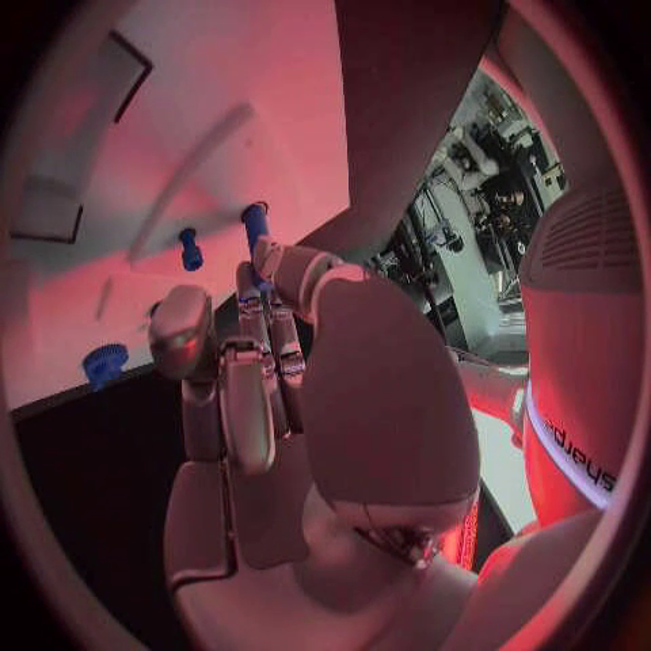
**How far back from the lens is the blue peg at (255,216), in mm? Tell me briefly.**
The blue peg at (255,216) sits 115mm from the camera.

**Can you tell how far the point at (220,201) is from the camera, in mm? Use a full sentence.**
Along the camera's viewing axis, the point at (220,201) is 95mm out.

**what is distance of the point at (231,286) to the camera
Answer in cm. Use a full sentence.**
The estimated depth of the point at (231,286) from the camera is 21.9cm.

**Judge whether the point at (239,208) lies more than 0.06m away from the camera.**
yes

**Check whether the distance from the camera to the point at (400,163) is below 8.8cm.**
no

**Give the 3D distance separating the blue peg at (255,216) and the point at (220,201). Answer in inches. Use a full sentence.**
The vector from the blue peg at (255,216) to the point at (220,201) has a length of 1.0in.

